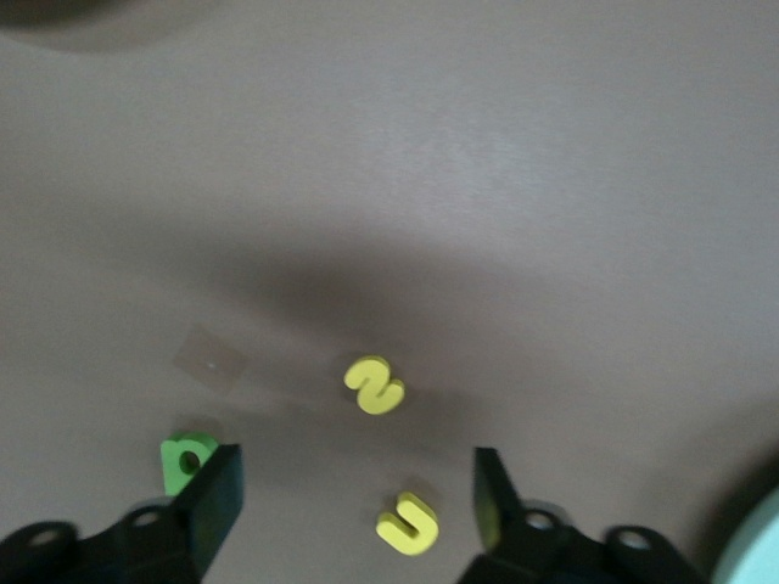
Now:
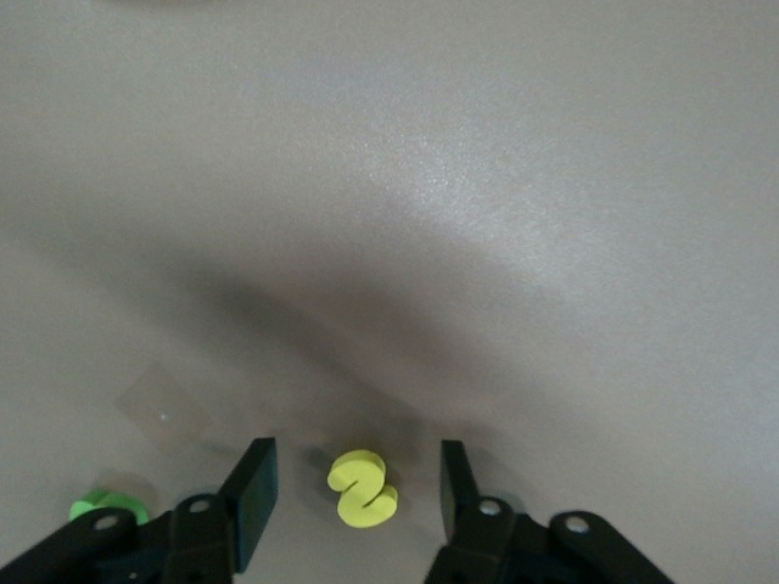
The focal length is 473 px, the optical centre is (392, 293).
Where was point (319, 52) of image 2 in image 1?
[261, 53]
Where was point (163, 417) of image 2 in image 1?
[211, 365]
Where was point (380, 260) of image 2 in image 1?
[346, 204]
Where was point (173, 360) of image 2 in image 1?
[208, 319]
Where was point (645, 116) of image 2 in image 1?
[526, 39]
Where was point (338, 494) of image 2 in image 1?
[356, 391]
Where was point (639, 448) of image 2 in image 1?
[584, 305]
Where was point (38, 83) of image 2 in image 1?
[56, 130]
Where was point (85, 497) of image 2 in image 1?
[169, 437]
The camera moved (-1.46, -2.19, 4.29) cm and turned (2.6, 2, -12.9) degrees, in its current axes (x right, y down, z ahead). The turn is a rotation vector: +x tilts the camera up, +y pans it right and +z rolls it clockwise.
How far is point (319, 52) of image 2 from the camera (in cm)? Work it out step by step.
Match in image 1: (261, 53)
Lens distortion: small
With the camera's turn undone = (261, 53) rotated by (-2.6, -2, 12.9) degrees = (300, 53)
Parallax in x = 300 − 319 = -19 px
Pixels from centre = 300 − 392 = -92 px
Depth = (focal length × move right − pixels from centre × move ahead) / parallax = (473 × (-1.46) − (-92) × 4.29) / (-19) = (-690.58 − (-394.68)) / (-19) = -295.9 / (-19) = 15.6 cm
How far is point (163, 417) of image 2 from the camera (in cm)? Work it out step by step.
Match in image 1: (211, 365)
Lens distortion: small
With the camera's turn undone = (211, 365) rotated by (-2.6, -2, 12.9) degrees = (177, 343)
Parallax in y = 343 − 417 = -74 px
Pixels from centre = 343 − 293 = 50 px
Depth = (focal length × move down − pixels from centre × move ahead) / parallax = (473 × (-2.19) − 50 × 4.29) / (-74) = (-1035.87 − 214.5) / (-74) = -1250.37 / (-74) = 16.9 cm
